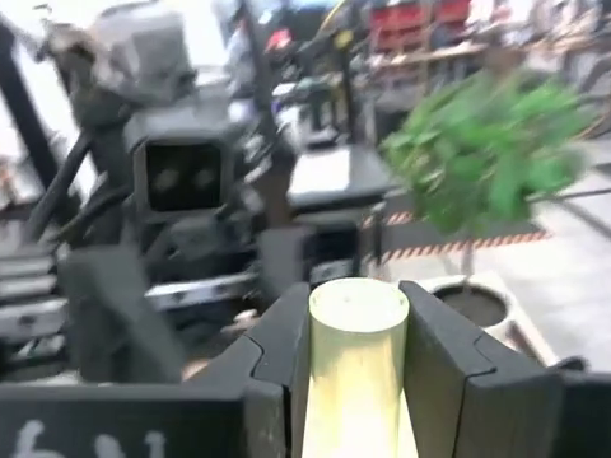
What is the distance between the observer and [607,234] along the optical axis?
2.67 meters

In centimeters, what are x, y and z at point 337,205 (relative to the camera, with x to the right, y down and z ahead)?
(9.1, -6.6, 116.8)

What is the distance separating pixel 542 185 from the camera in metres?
0.42

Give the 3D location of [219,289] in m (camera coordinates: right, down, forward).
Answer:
(-0.042, 0.029, 0.200)

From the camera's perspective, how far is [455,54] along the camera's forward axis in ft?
11.84

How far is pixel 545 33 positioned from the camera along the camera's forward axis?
3.71 meters

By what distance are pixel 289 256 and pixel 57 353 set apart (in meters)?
0.11

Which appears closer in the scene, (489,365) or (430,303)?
(489,365)

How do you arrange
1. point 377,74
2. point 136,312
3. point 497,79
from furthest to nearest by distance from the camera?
point 377,74
point 497,79
point 136,312

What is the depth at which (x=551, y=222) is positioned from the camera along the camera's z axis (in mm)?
2941

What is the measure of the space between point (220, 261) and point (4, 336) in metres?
0.10

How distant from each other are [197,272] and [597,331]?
2.31 m

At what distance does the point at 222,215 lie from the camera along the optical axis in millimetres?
217

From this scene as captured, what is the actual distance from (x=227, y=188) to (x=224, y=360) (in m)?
0.16

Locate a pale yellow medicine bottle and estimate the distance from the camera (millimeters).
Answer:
[355, 333], 84 millimeters

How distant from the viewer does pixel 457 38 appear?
356.6 cm

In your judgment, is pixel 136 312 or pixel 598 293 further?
pixel 598 293

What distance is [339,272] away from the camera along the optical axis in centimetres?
22.8
